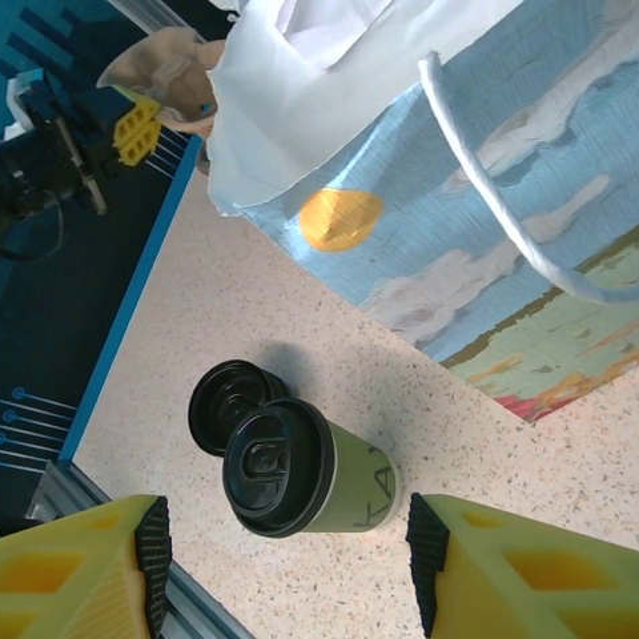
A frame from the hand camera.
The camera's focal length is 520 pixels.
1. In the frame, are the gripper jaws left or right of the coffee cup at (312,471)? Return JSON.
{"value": "left"}
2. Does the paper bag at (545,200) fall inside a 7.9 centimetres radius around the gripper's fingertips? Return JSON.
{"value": false}
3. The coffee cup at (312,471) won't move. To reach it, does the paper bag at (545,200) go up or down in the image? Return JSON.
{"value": "down"}
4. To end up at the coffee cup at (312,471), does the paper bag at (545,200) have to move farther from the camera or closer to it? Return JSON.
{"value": "farther"}
